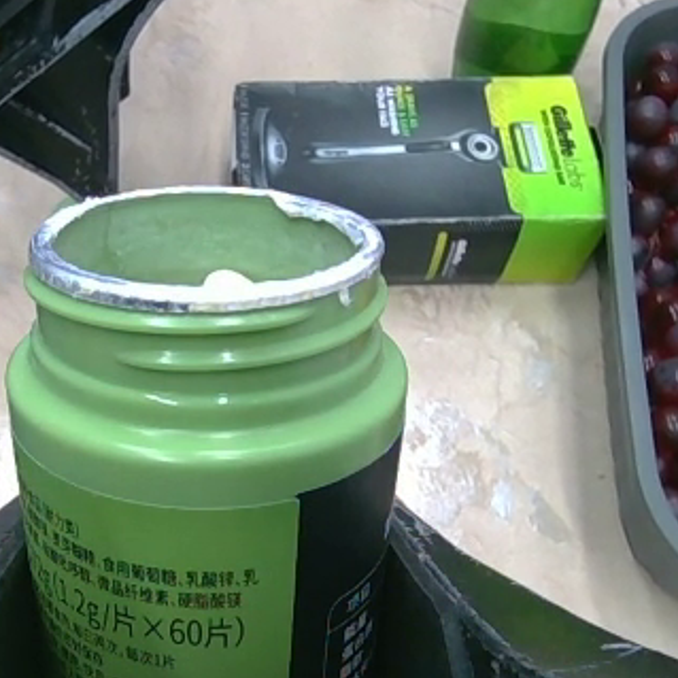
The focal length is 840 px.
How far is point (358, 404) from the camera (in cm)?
9.0
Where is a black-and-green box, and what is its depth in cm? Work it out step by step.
Position in the image: (479, 177)
Edge pixels: (237, 183), (600, 178)
Size in the image = sqrt((600 - 237)**2 + (183 - 178)**2) = 363 px
Physical size ~ 18.0 cm
Depth = focal length * physical size / size in the image = 840 * 18.0 / 363 = 41.7 cm
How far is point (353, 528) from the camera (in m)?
0.095
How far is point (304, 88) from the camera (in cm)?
44.2
